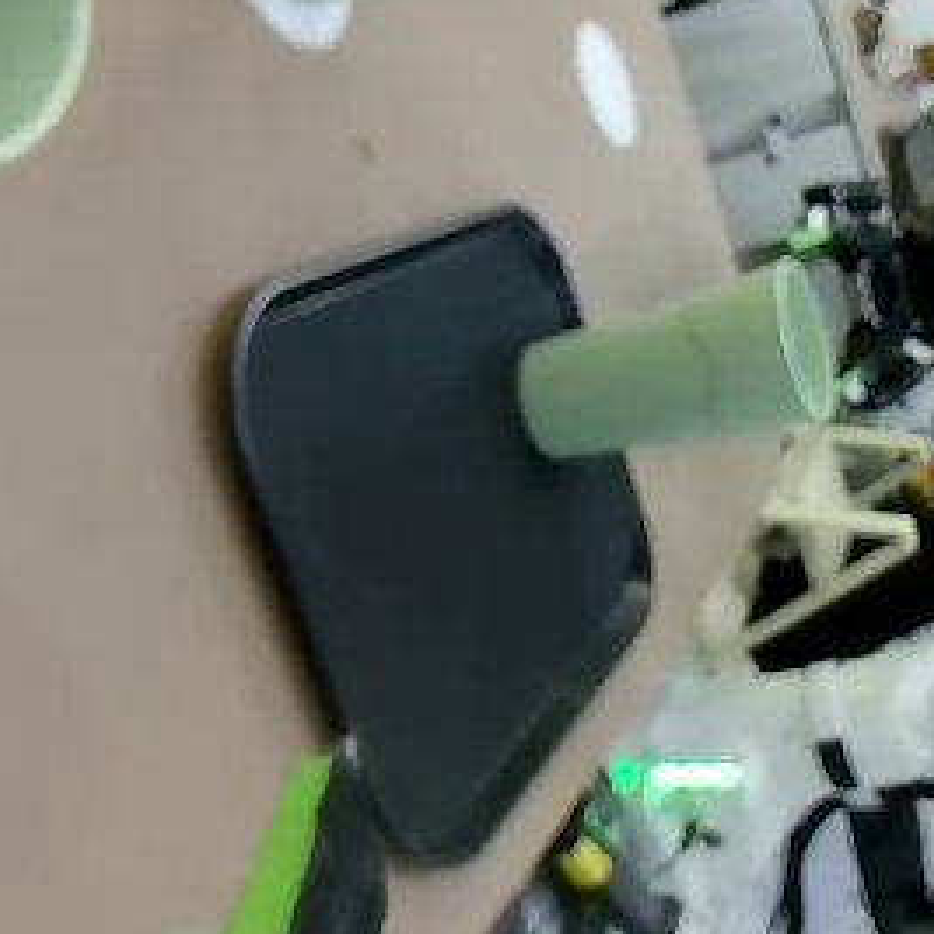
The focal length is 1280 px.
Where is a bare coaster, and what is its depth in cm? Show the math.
Pixel: (603, 82)
Edge pixels: (581, 23), (630, 146)
Span in pixels = √((630 − 581)² + (146 − 23)²) = 132 px
Physical span ≈ 10.2 cm
Distance = focal length × physical span / span in pixels = 1280 × 10.2 / 132 = 98.9 cm
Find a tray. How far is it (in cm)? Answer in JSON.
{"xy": [404, 484], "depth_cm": 57.7}
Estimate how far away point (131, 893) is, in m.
0.361
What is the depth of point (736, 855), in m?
1.047
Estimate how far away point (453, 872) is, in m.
0.518
